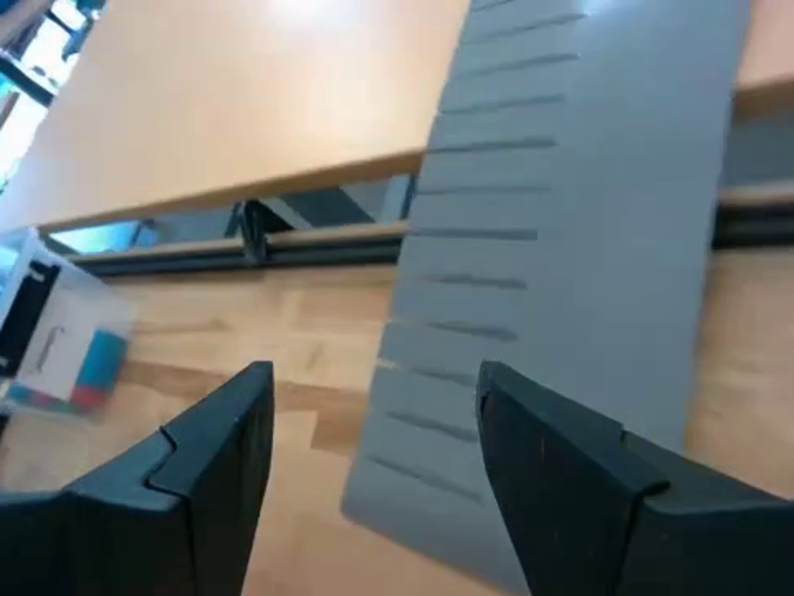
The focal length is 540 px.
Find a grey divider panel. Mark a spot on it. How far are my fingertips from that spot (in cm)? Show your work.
Where the fingertips would meet: at (385, 386), depth ≈ 10.9 cm
Grey divider panel: at (563, 216), depth ≈ 32.7 cm
Ahead = object depth - fingertip depth = 32.7 - 10.9 = 21.8 cm
Right of the fingertips ≈ 13.0 cm
Down from the fingertips ≈ -6.6 cm
Distance = √(ahead² + right² + down²) = √(21.8² + 13.0² + (-6.6)²) = 26.2 cm
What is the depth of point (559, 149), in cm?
34.0
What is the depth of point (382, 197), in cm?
44.8
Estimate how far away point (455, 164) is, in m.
0.39
